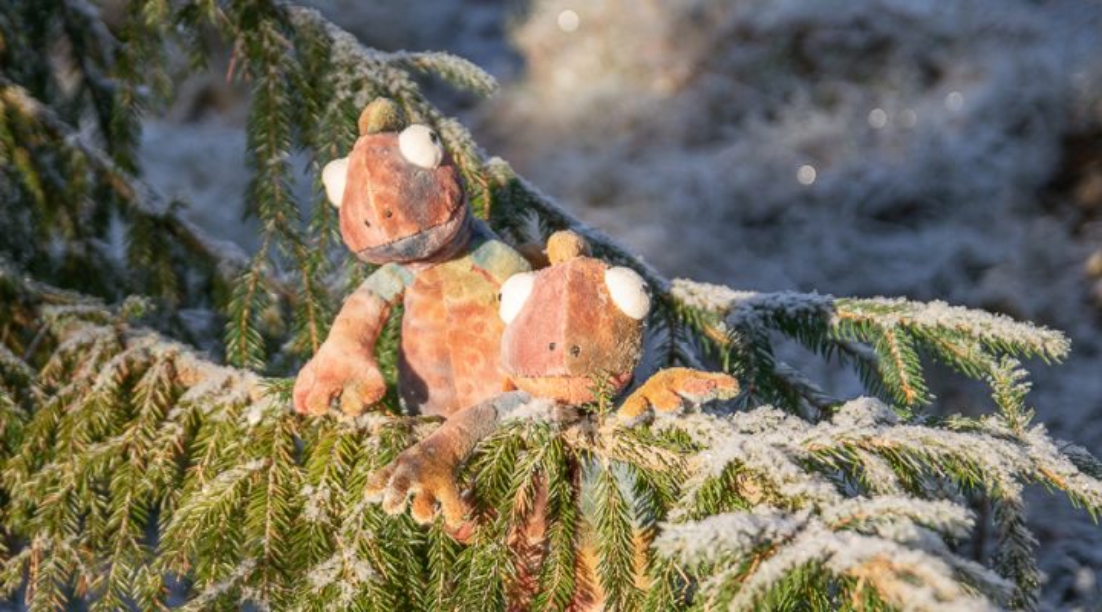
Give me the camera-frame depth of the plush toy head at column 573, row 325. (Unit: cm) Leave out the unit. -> 61.5
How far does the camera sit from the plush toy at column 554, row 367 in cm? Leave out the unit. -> 61.3
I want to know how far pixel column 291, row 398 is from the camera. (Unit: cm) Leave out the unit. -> 68.1
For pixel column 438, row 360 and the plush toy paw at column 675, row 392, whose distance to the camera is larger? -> pixel column 438, row 360
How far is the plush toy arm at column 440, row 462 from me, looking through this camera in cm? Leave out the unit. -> 58.1
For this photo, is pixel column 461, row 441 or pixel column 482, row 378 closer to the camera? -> pixel column 461, row 441
